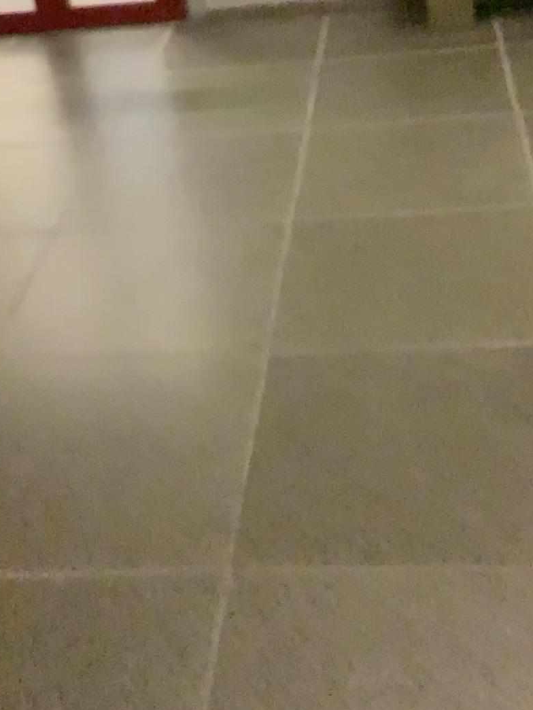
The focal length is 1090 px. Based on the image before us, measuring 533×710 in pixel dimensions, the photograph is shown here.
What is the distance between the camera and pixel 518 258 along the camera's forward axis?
2731 mm

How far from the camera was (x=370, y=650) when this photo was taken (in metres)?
1.77

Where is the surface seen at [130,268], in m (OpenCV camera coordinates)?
(-0.36, -0.23, 2.92)

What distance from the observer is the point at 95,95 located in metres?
4.11

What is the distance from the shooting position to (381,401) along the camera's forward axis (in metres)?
2.31

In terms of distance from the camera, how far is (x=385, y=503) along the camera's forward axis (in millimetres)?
2054

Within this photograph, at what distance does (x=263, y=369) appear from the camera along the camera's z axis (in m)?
2.45

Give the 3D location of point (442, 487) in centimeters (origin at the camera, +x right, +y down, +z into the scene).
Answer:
(33, 25, 207)

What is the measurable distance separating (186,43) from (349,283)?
2184 millimetres

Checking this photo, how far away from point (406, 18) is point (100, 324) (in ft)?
7.92

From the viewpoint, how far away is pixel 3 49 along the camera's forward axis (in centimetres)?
470

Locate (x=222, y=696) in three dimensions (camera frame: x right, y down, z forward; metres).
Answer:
(-0.07, 0.53, 1.73)

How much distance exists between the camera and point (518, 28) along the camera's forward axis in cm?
419

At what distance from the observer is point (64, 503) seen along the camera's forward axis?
2.17 metres

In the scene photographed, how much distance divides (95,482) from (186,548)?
0.29 meters
